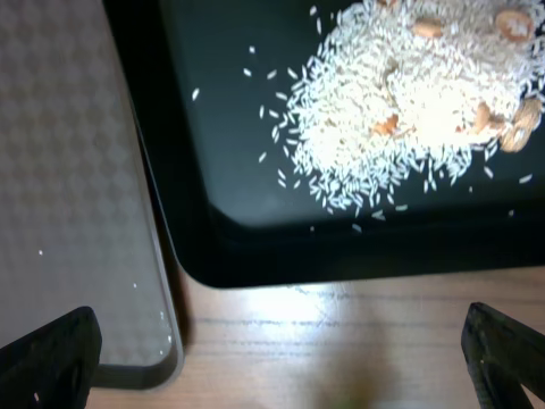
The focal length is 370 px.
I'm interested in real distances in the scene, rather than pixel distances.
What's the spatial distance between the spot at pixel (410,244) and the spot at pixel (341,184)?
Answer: Estimated: 5.3 centimetres.
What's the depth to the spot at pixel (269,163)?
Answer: About 22.4 centimetres from the camera.
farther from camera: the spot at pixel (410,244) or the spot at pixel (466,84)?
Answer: The spot at pixel (410,244) is the farther one.
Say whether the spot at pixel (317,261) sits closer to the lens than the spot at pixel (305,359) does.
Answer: yes
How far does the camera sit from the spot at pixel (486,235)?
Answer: Estimated at 20.7 centimetres.
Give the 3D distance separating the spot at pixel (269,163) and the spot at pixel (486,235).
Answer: Roughly 13.1 centimetres.
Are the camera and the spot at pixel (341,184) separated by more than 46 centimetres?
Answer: no
